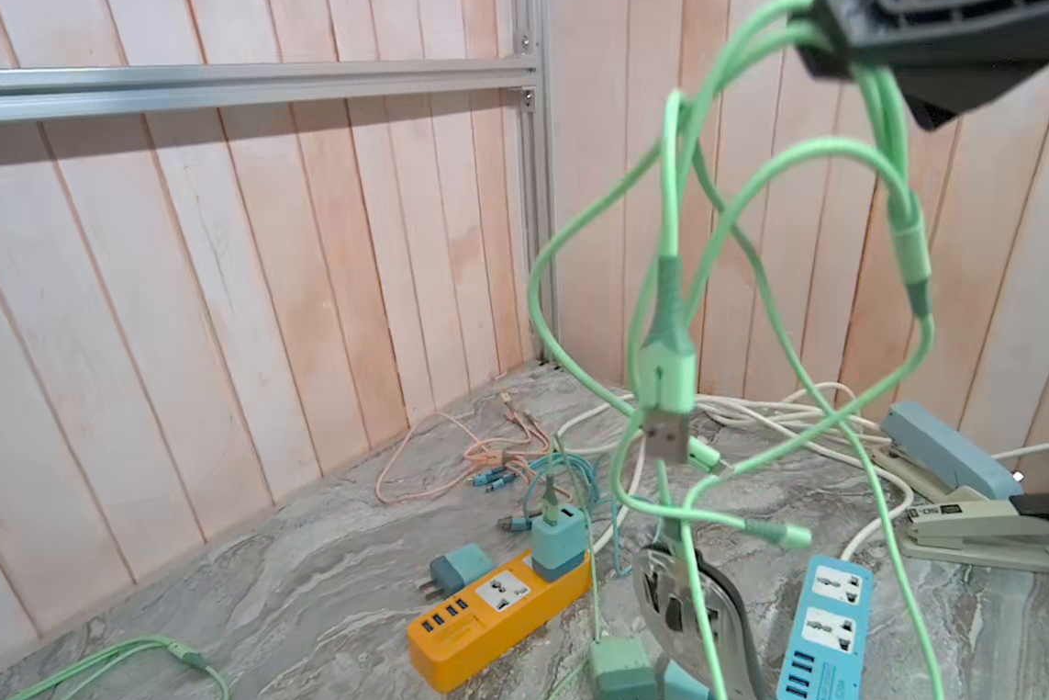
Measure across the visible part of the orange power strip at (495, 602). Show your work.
True size ≈ 5.3 cm
Edges: (481, 580), (520, 641)
Apparent size = √((520 - 481)² + (641 - 580)²) = 72 px
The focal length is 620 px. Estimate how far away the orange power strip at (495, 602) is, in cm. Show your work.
Distance from the camera = focal length · true size / apparent size = 620 · 5.3 / 72 = 45.6 cm
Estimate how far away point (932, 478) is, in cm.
60.8
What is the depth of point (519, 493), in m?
0.644
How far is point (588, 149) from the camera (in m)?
0.831
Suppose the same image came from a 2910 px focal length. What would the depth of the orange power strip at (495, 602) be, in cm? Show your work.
Distance from the camera = focal length · true size / apparent size = 2910 · 5.3 / 72 = 214.2 cm
